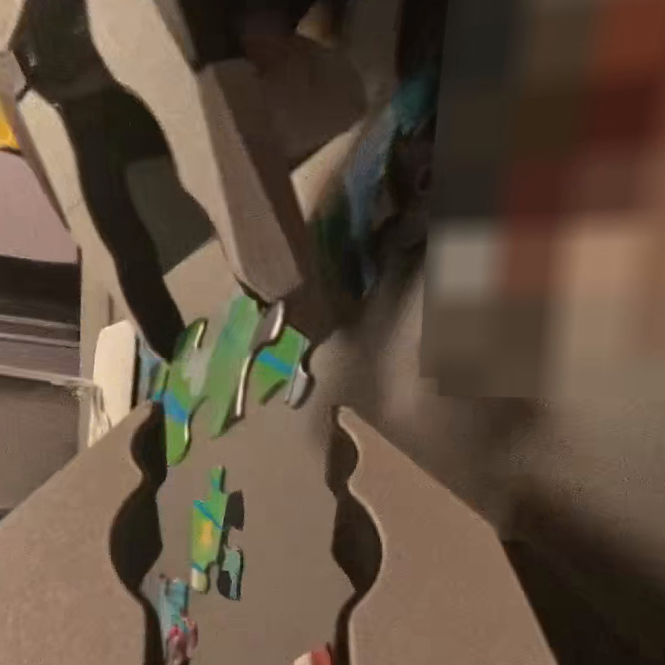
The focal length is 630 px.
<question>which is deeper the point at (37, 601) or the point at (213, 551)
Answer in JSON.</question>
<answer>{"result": "point at (213, 551)"}</answer>
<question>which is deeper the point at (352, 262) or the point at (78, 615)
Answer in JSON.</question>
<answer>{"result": "point at (352, 262)"}</answer>
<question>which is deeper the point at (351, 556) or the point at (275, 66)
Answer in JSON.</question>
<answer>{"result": "point at (275, 66)"}</answer>
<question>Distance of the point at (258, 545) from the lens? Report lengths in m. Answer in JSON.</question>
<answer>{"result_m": 0.228}</answer>
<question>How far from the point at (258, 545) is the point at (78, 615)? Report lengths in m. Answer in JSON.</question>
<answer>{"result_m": 0.163}</answer>
